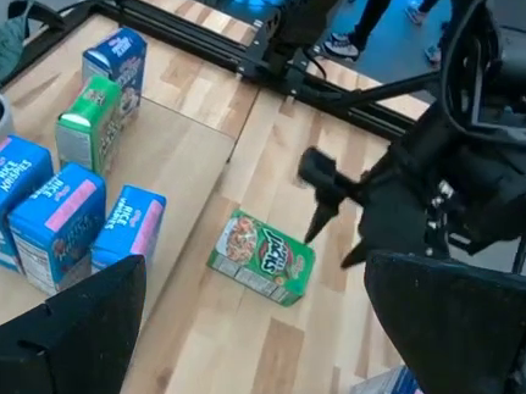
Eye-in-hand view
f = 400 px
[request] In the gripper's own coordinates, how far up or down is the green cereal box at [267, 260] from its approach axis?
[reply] down by 17.9 centimeters
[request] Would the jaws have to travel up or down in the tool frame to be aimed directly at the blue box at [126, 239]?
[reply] down
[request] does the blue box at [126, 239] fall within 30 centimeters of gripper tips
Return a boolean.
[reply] true
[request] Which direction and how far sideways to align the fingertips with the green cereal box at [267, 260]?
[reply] right by 5.0 centimeters
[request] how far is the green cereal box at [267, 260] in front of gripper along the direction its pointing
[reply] ~33.9 centimeters
